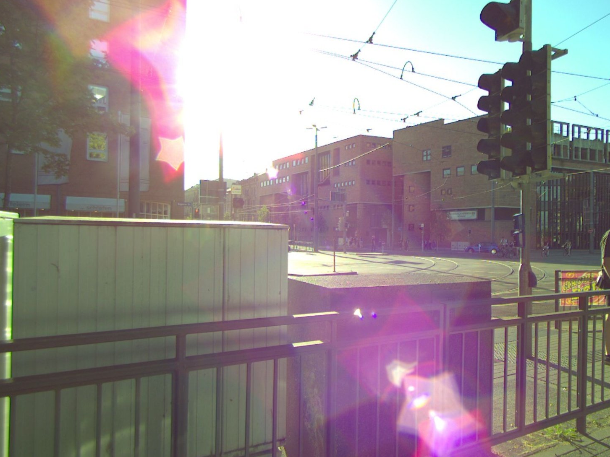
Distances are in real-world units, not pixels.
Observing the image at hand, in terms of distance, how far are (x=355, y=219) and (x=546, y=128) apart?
74.8 metres

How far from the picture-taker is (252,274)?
15.9 m

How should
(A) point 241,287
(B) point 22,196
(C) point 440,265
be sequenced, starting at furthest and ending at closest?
(B) point 22,196, (C) point 440,265, (A) point 241,287

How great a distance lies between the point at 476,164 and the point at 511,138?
583 mm

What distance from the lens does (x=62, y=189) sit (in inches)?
981

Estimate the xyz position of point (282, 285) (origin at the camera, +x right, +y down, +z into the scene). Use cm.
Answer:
(-69, 171, 1284)

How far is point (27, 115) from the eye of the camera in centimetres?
1180

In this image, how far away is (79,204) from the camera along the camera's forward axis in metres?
25.0

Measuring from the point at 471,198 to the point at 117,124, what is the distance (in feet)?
196

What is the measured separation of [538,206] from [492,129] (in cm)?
6813

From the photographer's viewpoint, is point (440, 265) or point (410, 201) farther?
point (410, 201)

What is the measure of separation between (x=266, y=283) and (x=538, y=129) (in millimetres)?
10296

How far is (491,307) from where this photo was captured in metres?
8.91

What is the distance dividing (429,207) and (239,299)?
67.5 metres

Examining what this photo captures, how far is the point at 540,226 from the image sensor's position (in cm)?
6391

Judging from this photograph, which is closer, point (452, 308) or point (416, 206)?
point (452, 308)

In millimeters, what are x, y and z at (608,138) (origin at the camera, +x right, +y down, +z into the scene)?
(52838, -15130, 70083)

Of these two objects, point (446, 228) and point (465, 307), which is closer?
point (465, 307)

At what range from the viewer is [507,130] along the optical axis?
5.03m

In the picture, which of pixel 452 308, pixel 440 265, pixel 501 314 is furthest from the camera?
pixel 440 265

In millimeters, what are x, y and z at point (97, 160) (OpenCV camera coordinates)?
(-12637, -3998, 25793)

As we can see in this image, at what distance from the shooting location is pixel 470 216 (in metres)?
73.1

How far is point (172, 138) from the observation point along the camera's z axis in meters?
27.7
